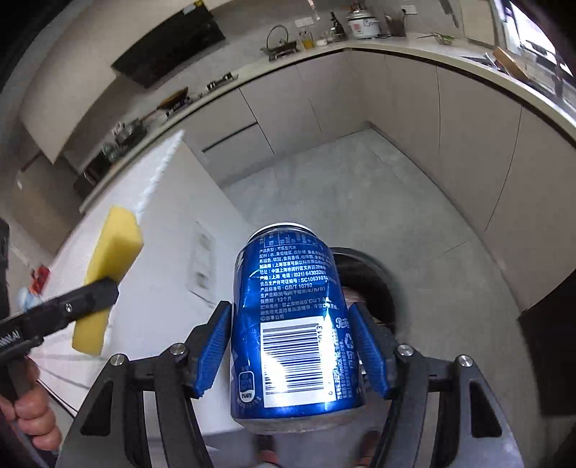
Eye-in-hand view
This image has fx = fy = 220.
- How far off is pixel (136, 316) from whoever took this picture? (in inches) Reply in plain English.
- I'd say 8.5 inches.
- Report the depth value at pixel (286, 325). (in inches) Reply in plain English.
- Maybe 3.5 inches.
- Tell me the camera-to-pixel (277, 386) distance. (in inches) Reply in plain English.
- Around 2.8 inches.
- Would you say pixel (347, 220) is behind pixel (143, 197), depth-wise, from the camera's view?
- yes
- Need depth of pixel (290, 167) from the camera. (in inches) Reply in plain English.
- Approximately 67.7 inches.
